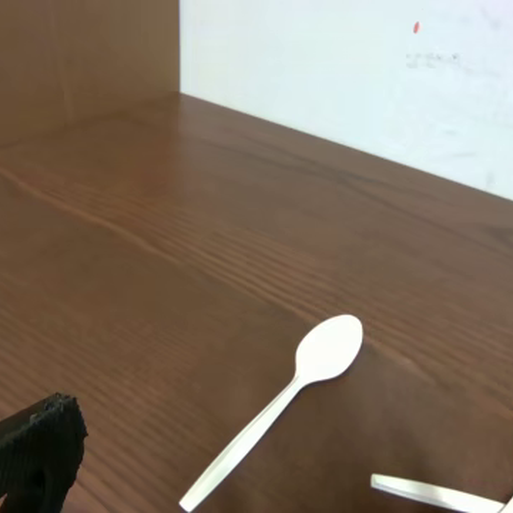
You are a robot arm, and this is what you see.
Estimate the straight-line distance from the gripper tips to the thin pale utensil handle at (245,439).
The gap between the jaw tips and the thin pale utensil handle at (245,439) is about 7.5 inches.
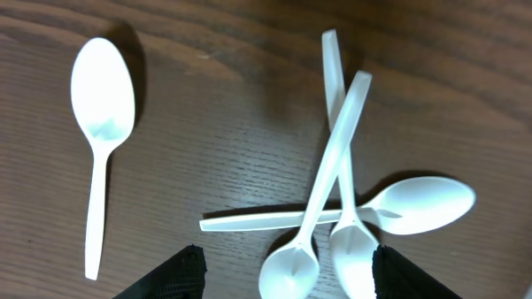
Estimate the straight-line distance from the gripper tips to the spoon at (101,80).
The gap between the jaw tips and the spoon at (101,80) is about 5.4 inches.
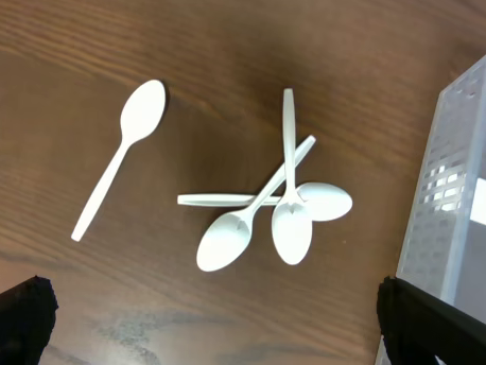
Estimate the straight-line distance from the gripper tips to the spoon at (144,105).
The gap between the jaw tips and the spoon at (144,105) is about 10.6 inches.
